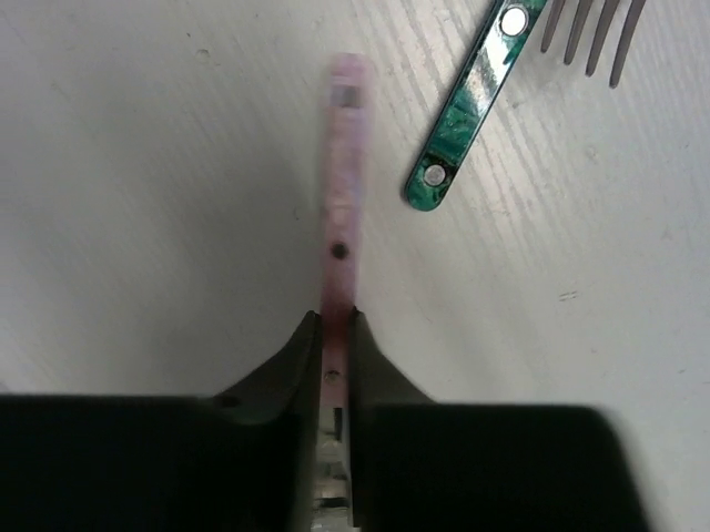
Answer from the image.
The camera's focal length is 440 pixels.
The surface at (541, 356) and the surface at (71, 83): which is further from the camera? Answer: The surface at (541, 356)
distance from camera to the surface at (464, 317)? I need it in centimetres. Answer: 15.4cm
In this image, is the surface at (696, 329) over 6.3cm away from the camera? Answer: Yes
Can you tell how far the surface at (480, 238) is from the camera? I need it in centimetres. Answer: 14.5cm
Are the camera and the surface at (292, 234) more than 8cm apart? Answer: Yes
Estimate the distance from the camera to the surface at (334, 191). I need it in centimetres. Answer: 13.8cm
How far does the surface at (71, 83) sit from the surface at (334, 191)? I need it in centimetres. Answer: 8.4cm
